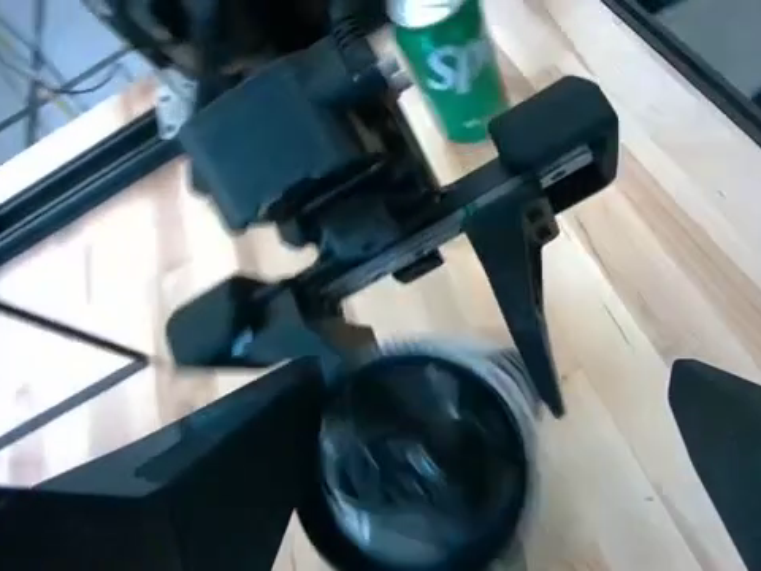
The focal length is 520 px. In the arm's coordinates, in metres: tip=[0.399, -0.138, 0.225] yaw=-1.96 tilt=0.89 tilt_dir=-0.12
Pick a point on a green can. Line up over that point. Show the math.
Green can: at (441, 34)
Going straight down, the gripper lands at: (590, 499)
Error right in the picture ~ -0.052 m
Error up in the picture ~ 0.277 m
Picture right, in the arm's axes = (cos(yaw), sin(yaw)) = (cos(-1.96), sin(-1.96)) = (-0.379, -0.925)
Picture up, in the arm's axes = (-sin(yaw), cos(yaw)) = (0.925, -0.379)
Move = error right * picture right + error up * picture up = -0.052 * (-0.379, -0.925) + 0.277 * (0.925, -0.379) = (0.276, -0.057) m
Target = tip + move = (0.399, -0.138) + (0.276, -0.057) = (0.675, -0.195) m
Length of the move = sqrt(0.276**2 + (-0.057)**2) = 0.282 m
Lined up before the move (within 0.02 m)? 0.282 >= 0.02, so no
